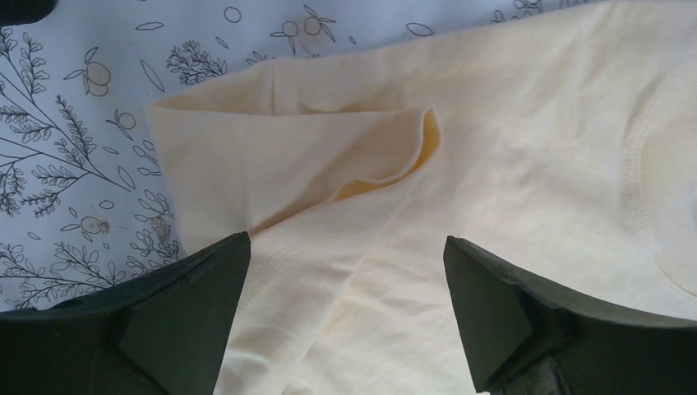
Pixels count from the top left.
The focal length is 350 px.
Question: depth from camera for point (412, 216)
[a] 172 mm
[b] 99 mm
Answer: a

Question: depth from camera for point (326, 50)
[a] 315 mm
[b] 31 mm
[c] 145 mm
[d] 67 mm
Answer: c

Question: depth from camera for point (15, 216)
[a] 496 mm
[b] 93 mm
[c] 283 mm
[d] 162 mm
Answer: d

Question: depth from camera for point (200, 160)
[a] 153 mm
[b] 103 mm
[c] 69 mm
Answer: a

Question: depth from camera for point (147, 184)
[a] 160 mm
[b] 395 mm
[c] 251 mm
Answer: a

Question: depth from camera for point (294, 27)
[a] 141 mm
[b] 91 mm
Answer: a

